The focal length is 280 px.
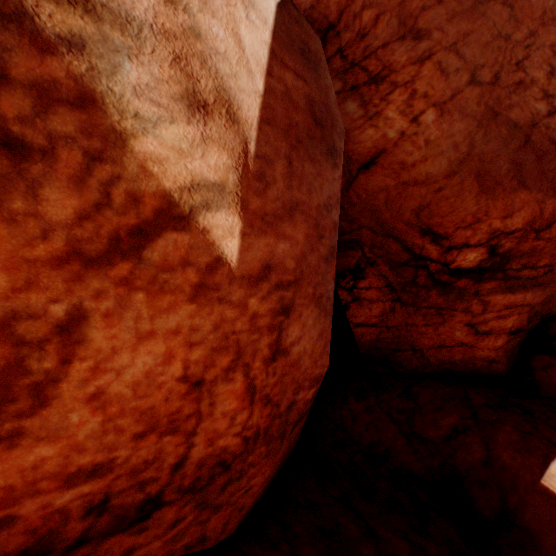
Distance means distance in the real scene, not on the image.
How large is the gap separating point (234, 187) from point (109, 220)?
1.06 metres

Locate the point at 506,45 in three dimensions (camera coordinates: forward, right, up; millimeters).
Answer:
(5324, 4368, 4451)

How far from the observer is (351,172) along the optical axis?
20.8ft

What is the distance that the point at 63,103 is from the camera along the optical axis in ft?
5.20

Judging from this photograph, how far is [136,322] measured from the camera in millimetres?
2154

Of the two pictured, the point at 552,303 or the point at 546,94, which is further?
the point at 552,303

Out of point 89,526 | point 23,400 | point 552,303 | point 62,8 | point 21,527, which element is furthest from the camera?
point 552,303

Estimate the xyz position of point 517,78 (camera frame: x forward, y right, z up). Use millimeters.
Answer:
(5441, 4685, 3903)

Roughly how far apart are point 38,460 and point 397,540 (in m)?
4.42

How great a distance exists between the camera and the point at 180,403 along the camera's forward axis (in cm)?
257

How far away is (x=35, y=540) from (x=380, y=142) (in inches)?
282

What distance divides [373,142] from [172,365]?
567cm

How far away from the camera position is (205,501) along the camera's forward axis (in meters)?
2.99

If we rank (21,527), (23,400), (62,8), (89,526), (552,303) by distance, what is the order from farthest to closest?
(552,303), (89,526), (21,527), (23,400), (62,8)

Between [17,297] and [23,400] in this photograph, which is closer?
[17,297]

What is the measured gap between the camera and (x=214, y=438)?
113 inches

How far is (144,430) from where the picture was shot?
2457 mm

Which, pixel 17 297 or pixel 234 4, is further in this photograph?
pixel 234 4

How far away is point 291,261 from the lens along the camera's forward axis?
3.12 metres

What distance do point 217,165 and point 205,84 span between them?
0.61 meters

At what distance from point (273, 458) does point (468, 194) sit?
5.75 meters

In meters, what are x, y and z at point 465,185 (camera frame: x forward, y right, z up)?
(5.34, 3.59, 1.78)

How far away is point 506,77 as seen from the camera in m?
5.36
